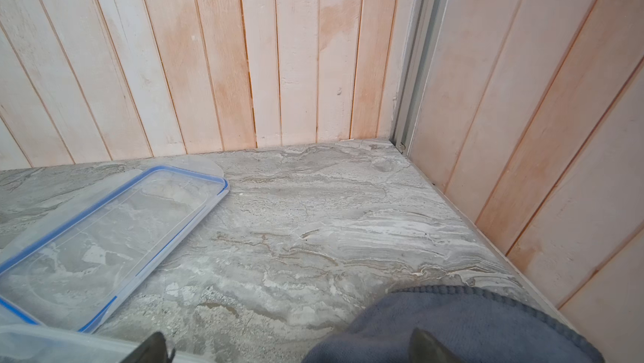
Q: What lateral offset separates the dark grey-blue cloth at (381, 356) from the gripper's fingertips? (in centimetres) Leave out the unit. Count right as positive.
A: +4.7
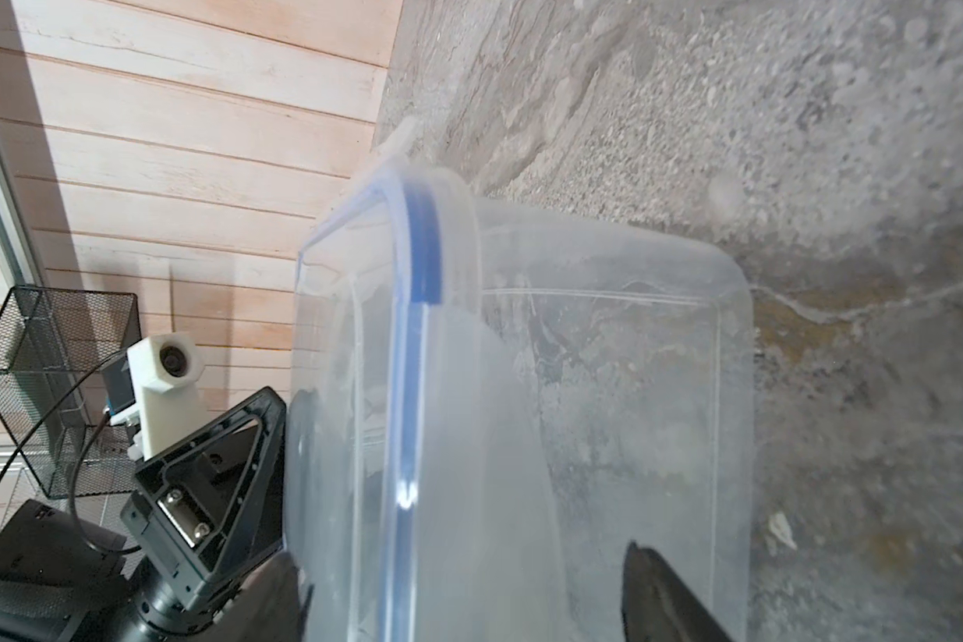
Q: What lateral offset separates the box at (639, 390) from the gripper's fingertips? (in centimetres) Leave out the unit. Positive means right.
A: +5.1
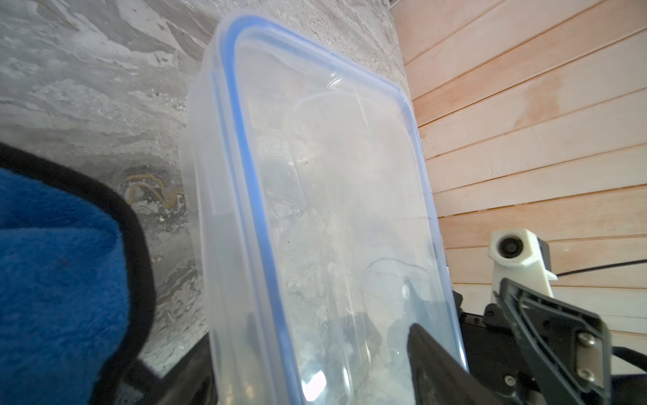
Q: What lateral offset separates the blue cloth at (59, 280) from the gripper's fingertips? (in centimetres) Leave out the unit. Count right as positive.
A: -7.9
